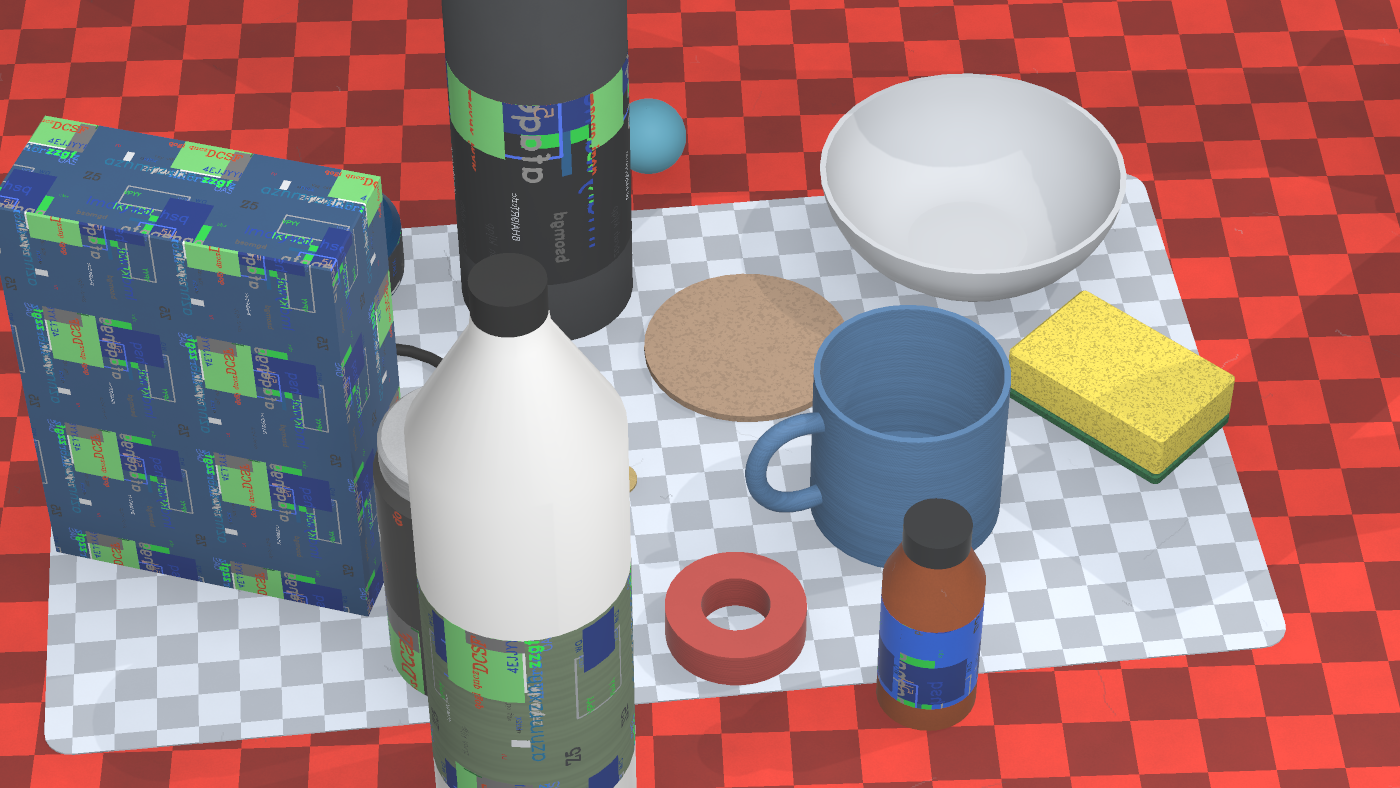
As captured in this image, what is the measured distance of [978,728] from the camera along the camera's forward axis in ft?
4.90

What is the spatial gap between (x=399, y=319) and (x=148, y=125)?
0.696ft

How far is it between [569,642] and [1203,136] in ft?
1.99

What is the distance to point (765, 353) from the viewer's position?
5.447 ft

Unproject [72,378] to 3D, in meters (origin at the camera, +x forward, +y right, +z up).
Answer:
(1.479, -0.280, 0.007)

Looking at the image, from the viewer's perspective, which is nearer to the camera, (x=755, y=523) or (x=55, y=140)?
(x=55, y=140)

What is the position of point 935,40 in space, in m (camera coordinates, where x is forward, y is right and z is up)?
(1.846, 0.131, 0.197)

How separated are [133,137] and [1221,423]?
1.796 feet

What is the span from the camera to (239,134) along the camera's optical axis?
70.43 inches

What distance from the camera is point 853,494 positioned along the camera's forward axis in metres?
1.54

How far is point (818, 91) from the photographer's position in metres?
1.81

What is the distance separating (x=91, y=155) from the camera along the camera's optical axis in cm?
143.9

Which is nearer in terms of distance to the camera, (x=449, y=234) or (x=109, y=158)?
(x=109, y=158)

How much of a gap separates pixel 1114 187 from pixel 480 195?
327mm

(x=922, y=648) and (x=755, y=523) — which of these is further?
(x=755, y=523)

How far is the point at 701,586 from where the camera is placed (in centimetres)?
152.8

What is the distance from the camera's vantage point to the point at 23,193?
1421 mm
